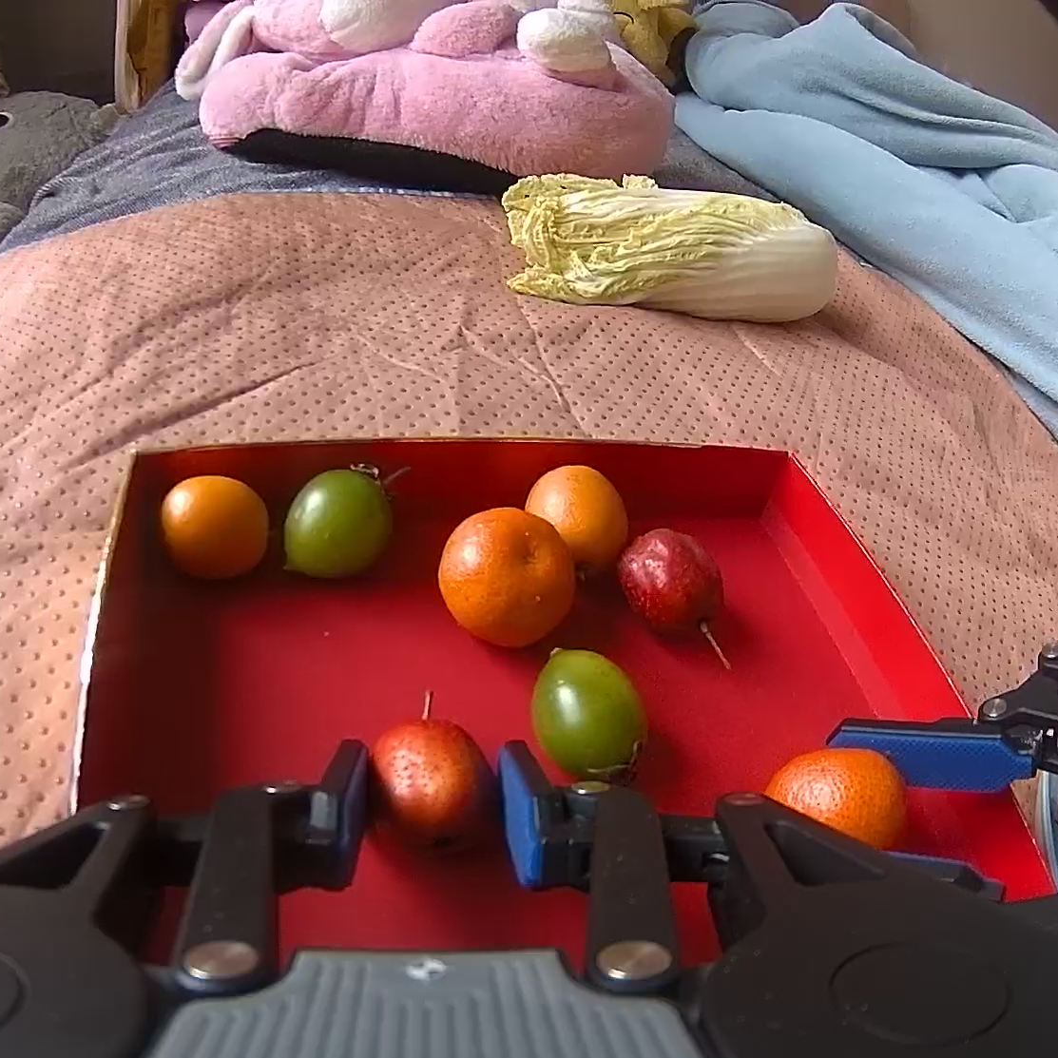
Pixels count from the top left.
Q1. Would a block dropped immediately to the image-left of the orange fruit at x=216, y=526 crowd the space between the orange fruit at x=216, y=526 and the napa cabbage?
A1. no

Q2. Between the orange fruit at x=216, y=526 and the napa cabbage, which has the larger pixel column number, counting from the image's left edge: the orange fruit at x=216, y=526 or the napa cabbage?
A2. the napa cabbage

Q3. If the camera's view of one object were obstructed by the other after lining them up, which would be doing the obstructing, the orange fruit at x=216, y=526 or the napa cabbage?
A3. the orange fruit

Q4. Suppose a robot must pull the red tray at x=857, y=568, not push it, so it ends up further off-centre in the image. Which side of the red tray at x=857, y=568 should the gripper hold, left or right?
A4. right

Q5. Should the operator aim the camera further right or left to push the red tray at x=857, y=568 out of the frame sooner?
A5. left

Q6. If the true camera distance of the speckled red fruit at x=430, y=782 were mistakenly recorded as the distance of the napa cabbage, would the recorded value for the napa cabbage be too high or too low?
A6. too low

